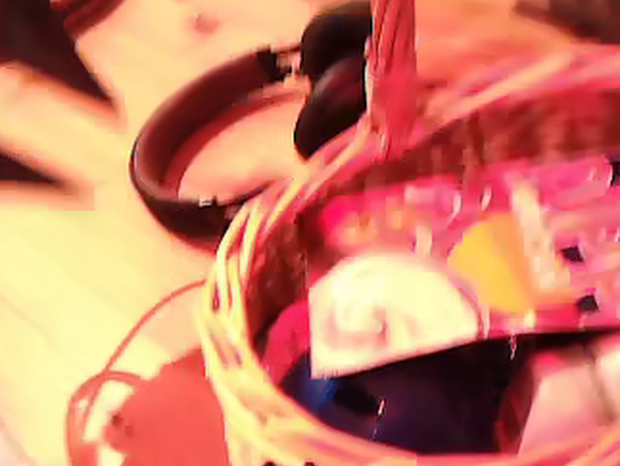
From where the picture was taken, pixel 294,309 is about 12.9 inches away.
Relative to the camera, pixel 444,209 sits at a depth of 13.0 inches.
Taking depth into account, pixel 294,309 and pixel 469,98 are 4.3 inches apart.
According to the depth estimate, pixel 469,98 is 13.9 inches from the camera.
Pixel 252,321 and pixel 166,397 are 6.3 inches apart.
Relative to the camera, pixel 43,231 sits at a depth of 23.2 inches.
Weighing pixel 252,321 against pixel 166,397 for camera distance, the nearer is pixel 252,321.
